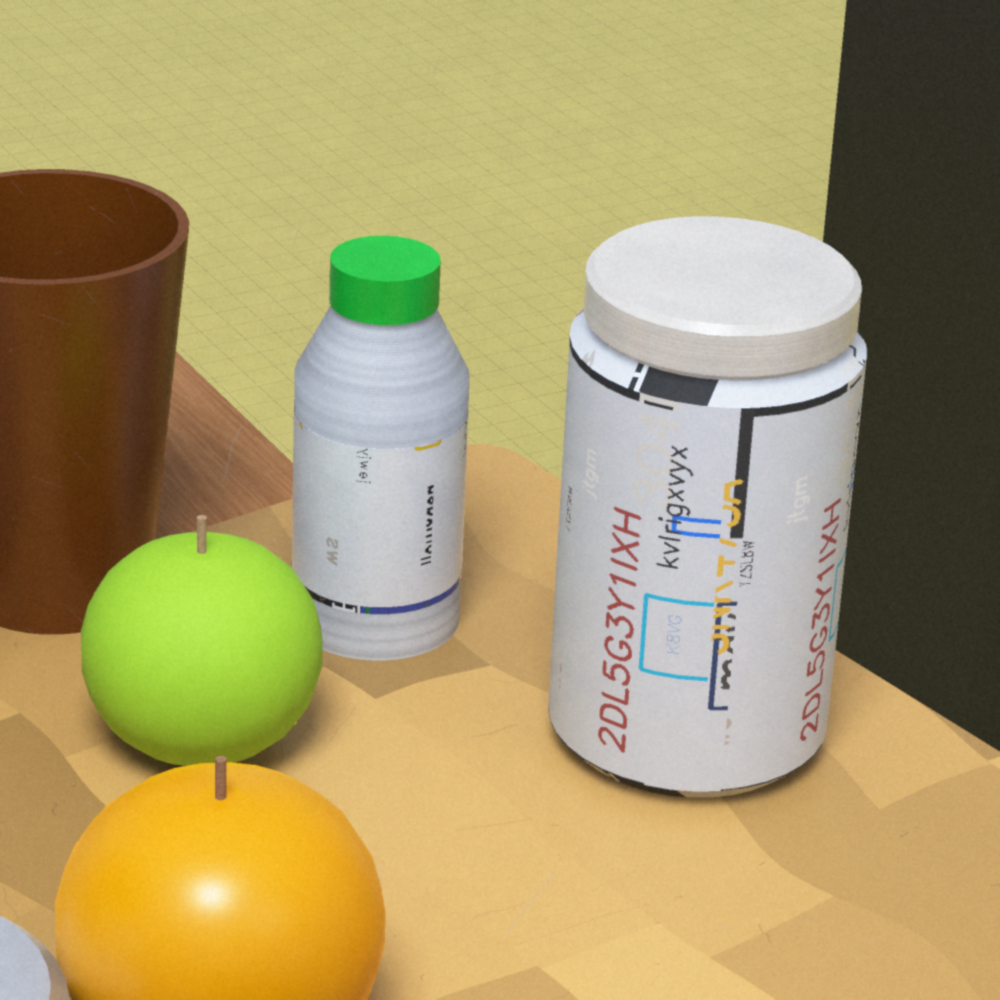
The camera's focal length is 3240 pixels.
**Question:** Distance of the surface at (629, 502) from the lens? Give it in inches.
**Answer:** Relative to the camera, the surface at (629, 502) sits at a depth of 32.1 inches.

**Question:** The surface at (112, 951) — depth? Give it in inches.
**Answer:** Relative to the camera, the surface at (112, 951) sits at a depth of 27.9 inches.

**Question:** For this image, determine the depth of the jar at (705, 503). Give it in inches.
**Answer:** The camera is separated from the jar at (705, 503) by 31.8 inches.

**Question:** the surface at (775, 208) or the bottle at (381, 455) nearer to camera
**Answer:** The nearer to the camera, of the surface at (775, 208) and the bottle at (381, 455), is the bottle at (381, 455).

